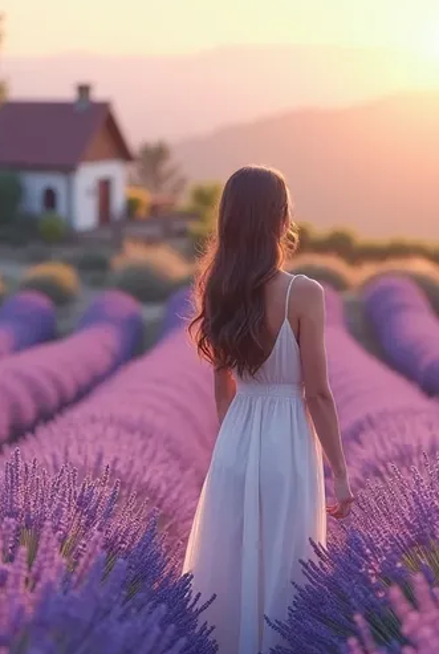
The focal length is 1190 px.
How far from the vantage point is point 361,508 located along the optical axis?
3958 millimetres

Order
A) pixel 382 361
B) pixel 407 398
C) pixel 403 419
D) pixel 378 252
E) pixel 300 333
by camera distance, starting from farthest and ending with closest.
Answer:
1. pixel 378 252
2. pixel 382 361
3. pixel 407 398
4. pixel 403 419
5. pixel 300 333

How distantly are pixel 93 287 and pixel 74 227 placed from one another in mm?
11703

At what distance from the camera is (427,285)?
66.0 ft

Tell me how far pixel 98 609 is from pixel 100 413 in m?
3.86

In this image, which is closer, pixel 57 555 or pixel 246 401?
pixel 57 555

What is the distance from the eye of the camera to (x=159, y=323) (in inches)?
700

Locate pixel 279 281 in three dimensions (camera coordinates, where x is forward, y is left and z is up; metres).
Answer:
(3.81, -0.19, 0.14)

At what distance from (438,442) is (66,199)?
102ft

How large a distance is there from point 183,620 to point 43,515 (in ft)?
1.61

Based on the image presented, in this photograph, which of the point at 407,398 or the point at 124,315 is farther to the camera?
the point at 124,315

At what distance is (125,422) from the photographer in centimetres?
614

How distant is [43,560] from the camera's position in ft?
8.60

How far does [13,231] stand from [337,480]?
31187 millimetres

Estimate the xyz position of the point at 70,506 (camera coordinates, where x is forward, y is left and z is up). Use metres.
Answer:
(3.41, 0.42, -0.51)

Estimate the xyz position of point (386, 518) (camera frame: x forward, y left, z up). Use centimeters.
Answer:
(342, -48, -55)

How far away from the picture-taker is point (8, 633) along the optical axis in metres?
2.32

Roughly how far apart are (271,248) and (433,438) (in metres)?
1.81

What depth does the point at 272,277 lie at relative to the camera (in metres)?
3.79

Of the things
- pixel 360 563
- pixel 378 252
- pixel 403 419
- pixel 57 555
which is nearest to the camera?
pixel 57 555

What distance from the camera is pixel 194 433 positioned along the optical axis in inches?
289

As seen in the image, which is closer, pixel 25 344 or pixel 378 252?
pixel 25 344

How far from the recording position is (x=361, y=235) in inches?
1256
